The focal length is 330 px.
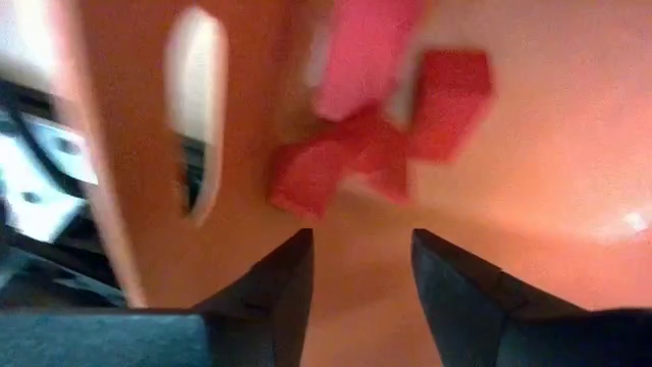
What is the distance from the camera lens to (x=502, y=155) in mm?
198

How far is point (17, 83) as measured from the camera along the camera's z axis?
0.183m

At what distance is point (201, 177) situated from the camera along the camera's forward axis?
20.1 centimetres

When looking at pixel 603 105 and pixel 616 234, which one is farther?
pixel 616 234

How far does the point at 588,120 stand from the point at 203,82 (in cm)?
21.1

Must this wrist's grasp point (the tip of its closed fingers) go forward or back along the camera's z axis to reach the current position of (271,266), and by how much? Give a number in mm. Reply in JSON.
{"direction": "back", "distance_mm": 34}

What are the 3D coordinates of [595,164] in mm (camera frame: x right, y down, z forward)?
(161, -13, 197)

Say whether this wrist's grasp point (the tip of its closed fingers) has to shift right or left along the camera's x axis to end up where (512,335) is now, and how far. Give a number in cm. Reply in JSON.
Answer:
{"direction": "right", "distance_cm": 2.1}

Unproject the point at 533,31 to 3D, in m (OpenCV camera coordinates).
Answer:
(0.093, -0.071, 0.148)

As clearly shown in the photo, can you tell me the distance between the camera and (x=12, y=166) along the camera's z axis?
0.718 ft

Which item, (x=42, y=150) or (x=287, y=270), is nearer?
(x=287, y=270)

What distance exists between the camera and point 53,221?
0.258 m

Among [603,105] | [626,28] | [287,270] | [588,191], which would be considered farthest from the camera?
[588,191]

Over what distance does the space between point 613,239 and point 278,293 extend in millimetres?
269

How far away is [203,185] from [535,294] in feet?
0.590

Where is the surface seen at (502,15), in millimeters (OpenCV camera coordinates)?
(77, -76, 145)

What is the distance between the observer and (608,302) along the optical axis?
0.678 feet

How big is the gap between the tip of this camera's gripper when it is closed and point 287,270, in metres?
0.040

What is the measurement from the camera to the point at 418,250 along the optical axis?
0.309ft

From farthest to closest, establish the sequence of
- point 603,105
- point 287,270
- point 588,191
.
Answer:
point 588,191
point 603,105
point 287,270

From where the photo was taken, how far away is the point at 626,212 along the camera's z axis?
0.735 ft

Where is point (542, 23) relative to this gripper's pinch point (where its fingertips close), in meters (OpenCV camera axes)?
(0.086, -0.092, 0.037)

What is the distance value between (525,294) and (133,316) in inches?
2.57

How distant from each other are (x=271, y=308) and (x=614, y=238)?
273 mm

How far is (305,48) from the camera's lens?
0.511ft

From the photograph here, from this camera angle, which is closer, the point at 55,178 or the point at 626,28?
the point at 626,28
